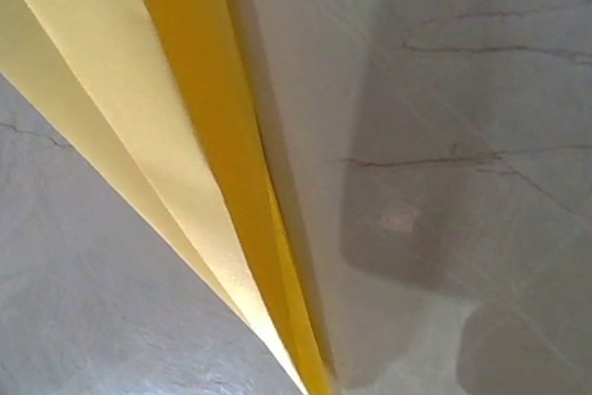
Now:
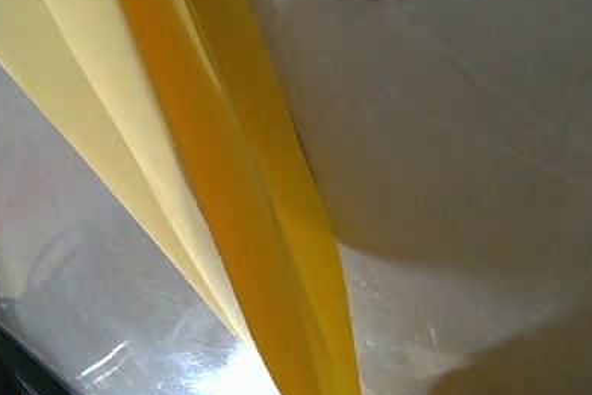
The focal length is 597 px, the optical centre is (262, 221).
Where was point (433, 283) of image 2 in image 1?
[379, 345]
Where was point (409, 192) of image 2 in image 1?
[369, 283]
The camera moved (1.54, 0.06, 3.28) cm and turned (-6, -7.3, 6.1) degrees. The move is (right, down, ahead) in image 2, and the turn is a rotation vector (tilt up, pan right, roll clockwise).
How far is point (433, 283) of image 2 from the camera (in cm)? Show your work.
Match in image 1: (379, 345)
Lens distortion: small
Corrected for the turn = (379, 345) rotated by (6, 7.3, -6.1) degrees = (468, 267)
Shift in x = 468 - 433 = 35 px
Pixels from centre = 468 - 262 = 206 px
Depth = (focal length * move right - pixels from centre * move ahead) / shift = (597 * 1.54 - 206 * 3.28) / 35 = (919.38 - 675.68) / 35 = 243.7 / 35 = 7.0 cm
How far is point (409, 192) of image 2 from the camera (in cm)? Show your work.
Match in image 1: (369, 283)
Lens distortion: small
Corrected for the turn = (369, 283) rotated by (6, 7.3, -6.1) degrees = (452, 205)
Shift in x = 452 - 409 = 43 px
Pixels from centre = 452 - 262 = 190 px
Depth = (focal length * move right - pixels from centre * move ahead) / shift = (597 * 1.54 - 190 * 3.28) / 43 = (919.38 - 623.2) / 43 = 296.18 / 43 = 6.9 cm
